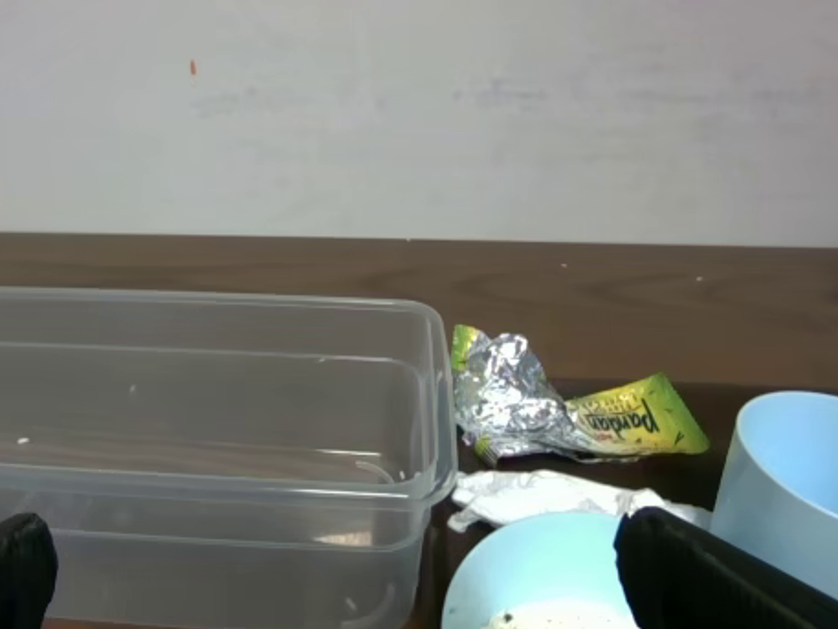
### In this view, are the fingertips located to the left of the small light-blue cup seen at (816, 512)?
yep

### Is the white napkin seen at (499, 497) within 37 centimetres of the gripper fingertips along a straight line?
yep

